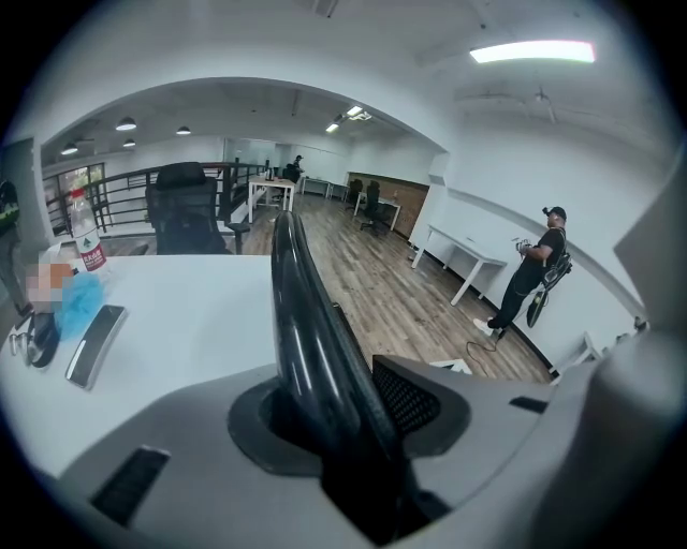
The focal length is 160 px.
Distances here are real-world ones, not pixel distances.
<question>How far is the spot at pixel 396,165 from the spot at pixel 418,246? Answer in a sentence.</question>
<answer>My estimate is 2.63 meters.</answer>
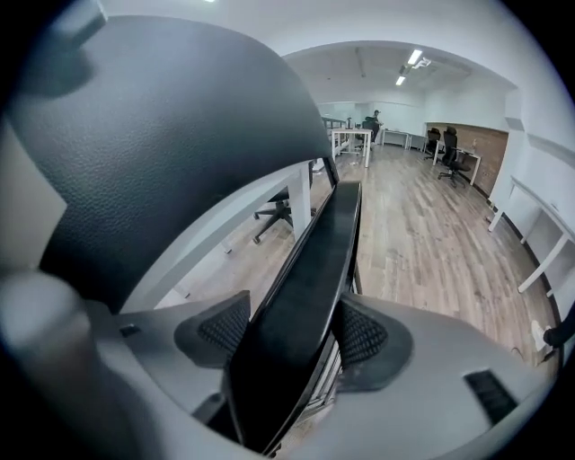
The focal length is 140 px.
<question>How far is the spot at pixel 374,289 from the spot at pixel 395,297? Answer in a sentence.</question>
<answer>My estimate is 0.15 meters.</answer>
